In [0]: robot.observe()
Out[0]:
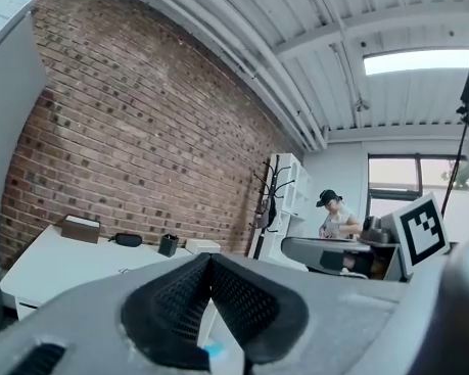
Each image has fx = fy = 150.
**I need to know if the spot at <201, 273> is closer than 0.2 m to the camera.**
Yes

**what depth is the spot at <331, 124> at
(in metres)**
2.56 m

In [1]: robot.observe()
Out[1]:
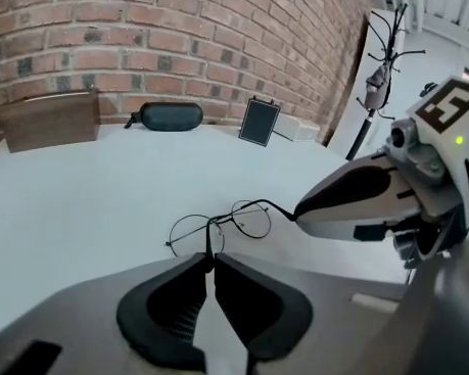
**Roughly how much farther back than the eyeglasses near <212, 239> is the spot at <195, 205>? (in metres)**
0.03 m

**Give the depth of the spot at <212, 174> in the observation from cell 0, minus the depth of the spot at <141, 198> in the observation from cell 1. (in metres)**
1.16 m

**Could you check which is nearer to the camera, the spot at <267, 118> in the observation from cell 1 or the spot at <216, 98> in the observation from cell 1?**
The spot at <267, 118> in the observation from cell 1

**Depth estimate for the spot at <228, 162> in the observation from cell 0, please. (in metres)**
1.46 m

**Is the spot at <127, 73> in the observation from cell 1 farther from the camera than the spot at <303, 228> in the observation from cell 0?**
No

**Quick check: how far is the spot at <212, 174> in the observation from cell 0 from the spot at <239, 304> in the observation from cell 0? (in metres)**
1.28 m

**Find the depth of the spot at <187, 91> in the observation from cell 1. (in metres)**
0.40 m

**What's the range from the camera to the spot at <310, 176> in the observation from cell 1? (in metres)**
0.37 m

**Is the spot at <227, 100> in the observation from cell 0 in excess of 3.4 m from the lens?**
No

